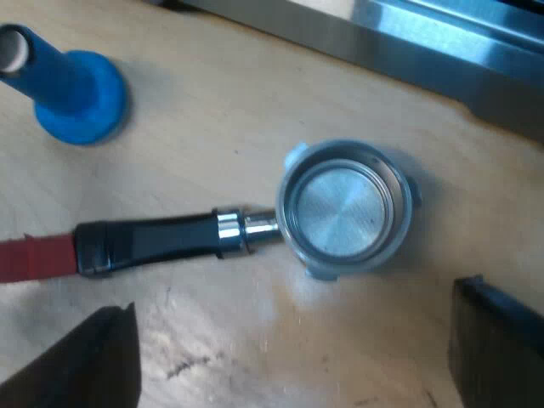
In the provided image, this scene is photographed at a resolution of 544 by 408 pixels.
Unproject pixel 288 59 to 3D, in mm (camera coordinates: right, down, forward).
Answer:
(5, -82, 275)

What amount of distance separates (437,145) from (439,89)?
30mm

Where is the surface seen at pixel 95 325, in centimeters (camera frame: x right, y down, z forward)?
(-3.4, 2.1, 9.8)

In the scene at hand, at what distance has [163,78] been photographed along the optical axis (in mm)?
282

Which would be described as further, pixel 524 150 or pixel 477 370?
pixel 524 150

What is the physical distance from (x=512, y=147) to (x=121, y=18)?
0.713 feet

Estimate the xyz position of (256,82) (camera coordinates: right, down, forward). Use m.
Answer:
(-0.012, -0.070, 0.276)

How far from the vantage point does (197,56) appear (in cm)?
28.1

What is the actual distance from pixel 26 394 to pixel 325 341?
0.195 m

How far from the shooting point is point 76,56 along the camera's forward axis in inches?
10.55

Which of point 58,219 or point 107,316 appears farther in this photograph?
point 58,219

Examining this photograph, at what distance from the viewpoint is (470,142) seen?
0.850 feet

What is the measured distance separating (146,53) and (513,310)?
249 mm

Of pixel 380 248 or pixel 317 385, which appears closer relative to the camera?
pixel 380 248

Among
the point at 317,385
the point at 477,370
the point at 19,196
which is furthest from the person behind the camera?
the point at 19,196

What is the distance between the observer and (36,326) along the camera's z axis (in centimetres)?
27.4

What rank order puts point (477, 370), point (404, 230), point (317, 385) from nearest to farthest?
1. point (477, 370)
2. point (404, 230)
3. point (317, 385)

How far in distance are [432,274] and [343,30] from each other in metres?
0.122

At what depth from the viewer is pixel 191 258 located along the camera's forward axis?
0.268 metres

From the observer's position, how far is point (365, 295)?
256mm

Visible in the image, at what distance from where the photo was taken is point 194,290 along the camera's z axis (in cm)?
26.6

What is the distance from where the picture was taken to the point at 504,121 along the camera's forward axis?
0.245 meters
